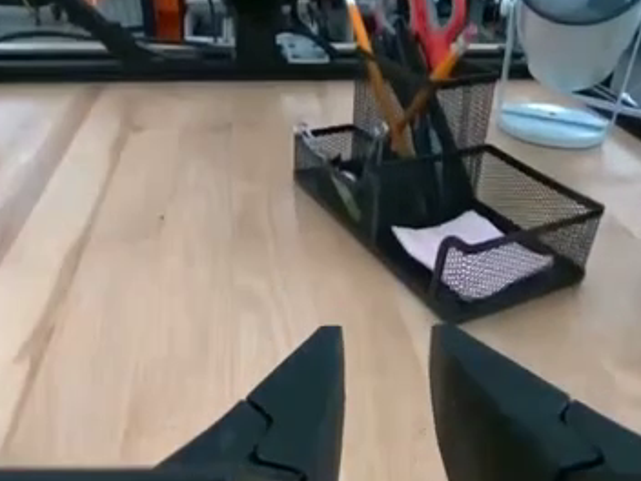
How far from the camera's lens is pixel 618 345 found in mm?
312

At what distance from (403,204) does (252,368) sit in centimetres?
15.3

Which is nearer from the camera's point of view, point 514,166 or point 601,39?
point 514,166

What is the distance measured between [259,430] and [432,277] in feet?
0.862

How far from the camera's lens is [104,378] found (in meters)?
0.281

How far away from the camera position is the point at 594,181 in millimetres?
485

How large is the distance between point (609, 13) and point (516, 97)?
0.207m

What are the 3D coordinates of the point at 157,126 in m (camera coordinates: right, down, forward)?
(-0.154, -0.107, 0.559)

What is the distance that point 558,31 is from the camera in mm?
466

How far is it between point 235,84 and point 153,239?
33.8 centimetres

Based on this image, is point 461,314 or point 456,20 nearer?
point 461,314

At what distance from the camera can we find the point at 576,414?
2.72 inches

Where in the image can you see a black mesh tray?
(516, 265)

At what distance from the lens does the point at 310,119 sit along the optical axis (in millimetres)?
592

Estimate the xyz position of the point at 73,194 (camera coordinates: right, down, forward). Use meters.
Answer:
(-0.184, -0.035, 0.439)

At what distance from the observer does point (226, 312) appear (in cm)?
32.5

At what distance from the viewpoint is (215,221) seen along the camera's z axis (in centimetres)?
41.2
